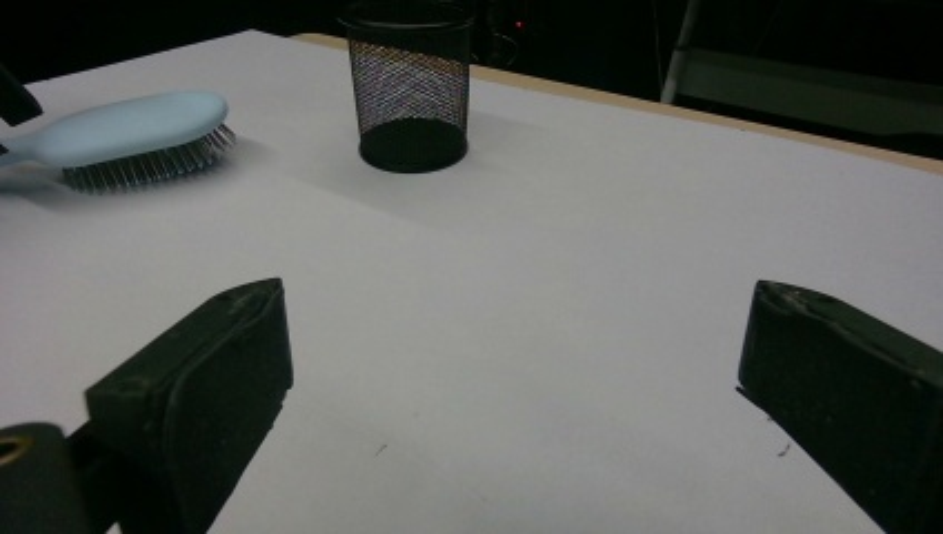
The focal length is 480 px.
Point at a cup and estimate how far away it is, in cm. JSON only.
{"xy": [410, 87], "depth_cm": 30.6}
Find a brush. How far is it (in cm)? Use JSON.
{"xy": [134, 134], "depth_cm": 30.1}
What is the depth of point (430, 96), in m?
0.312
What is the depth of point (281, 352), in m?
0.080
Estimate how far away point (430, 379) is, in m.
0.206
